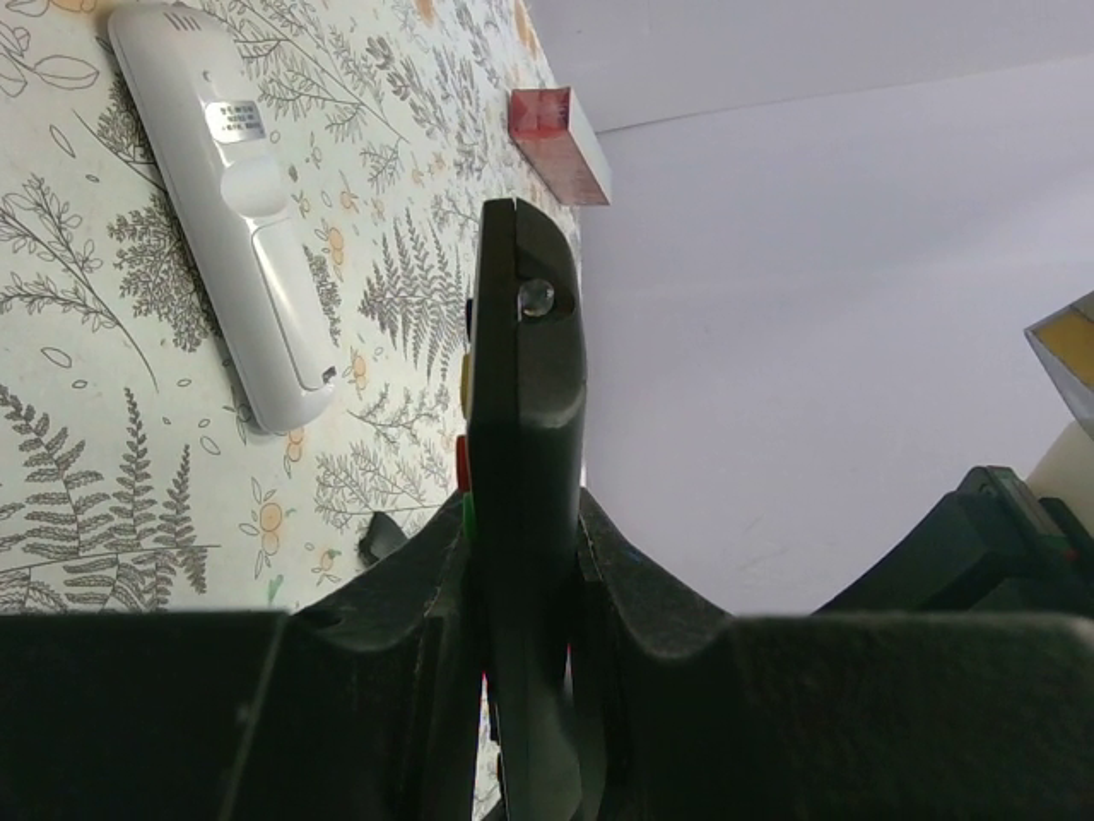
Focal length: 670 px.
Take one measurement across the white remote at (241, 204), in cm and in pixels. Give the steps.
Physical size: about 3.8 cm
Endpoints: (183, 227), (285, 188)
Size in pixels = sqrt((285 - 183)^2 + (227 - 188)^2) = 109 px
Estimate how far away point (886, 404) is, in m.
0.779
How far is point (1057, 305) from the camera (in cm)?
74.2
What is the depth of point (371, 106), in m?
0.349
